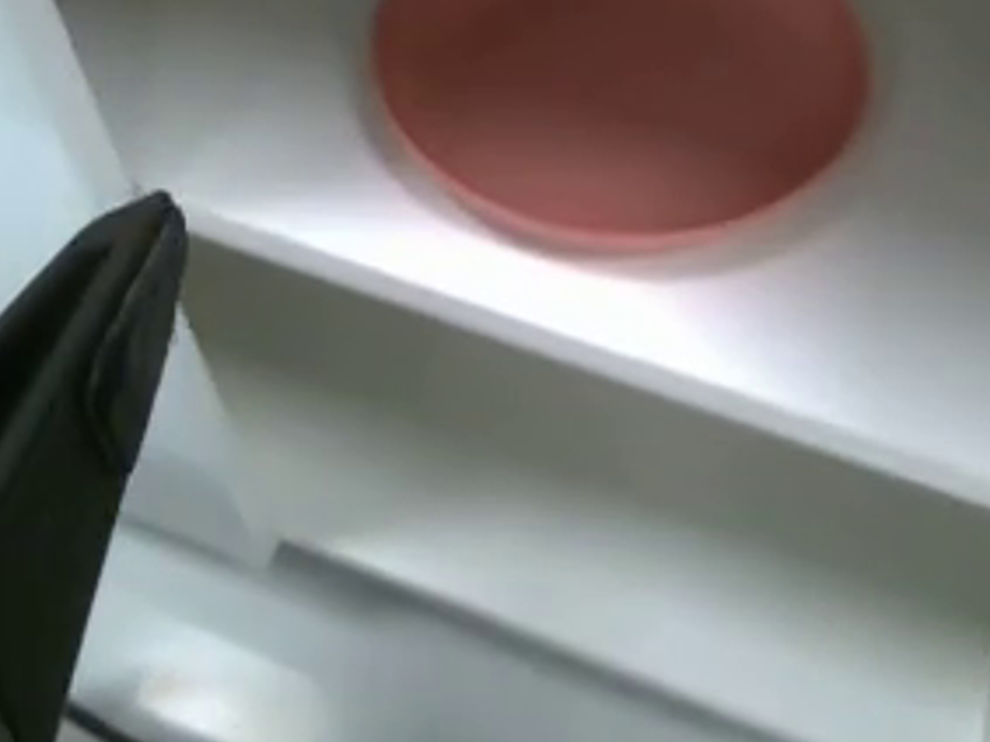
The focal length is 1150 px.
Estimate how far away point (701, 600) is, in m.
0.570
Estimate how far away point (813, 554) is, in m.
0.577
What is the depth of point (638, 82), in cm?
36.9
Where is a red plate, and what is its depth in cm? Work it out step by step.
Location: (617, 43)
Endpoints: (376, 70), (865, 70)
Size in the image = 865 - 376 = 489 px
True size ~ 15.6 cm
Distance = focal length * true size / size in the image = 1150 * 15.6 / 489 = 36.7 cm
